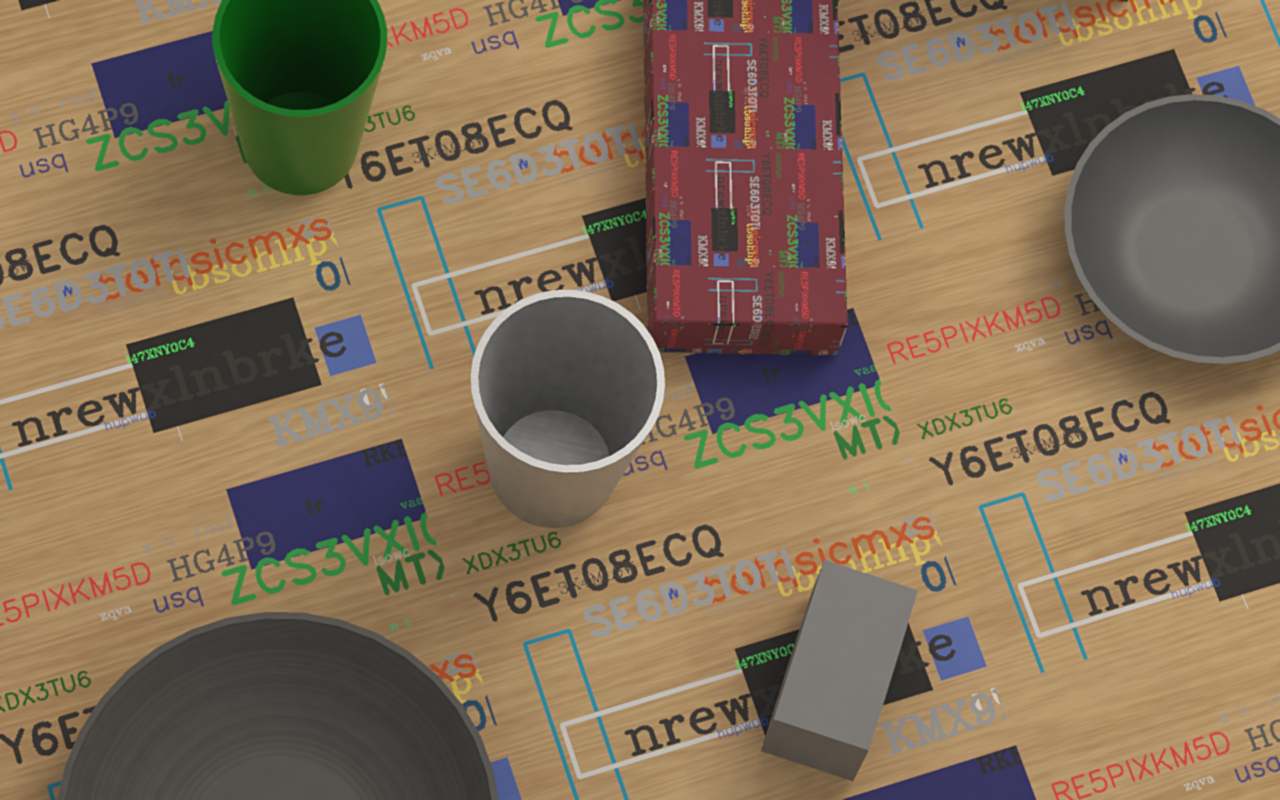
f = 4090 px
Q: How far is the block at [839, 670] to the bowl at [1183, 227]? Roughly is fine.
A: 0.3 metres.
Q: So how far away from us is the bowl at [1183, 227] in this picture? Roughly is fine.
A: 1.9 metres.
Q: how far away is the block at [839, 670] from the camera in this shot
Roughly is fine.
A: 1.7 metres.
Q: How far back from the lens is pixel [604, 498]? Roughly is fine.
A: 1.8 metres.
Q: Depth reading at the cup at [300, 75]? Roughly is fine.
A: 1.8 metres.
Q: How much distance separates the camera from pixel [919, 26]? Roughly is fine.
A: 1.9 metres.
